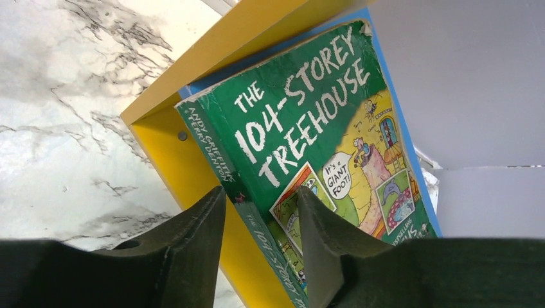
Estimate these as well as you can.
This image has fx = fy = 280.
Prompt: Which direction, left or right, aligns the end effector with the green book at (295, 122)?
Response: Right

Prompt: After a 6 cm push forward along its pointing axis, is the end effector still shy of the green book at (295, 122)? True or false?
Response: False

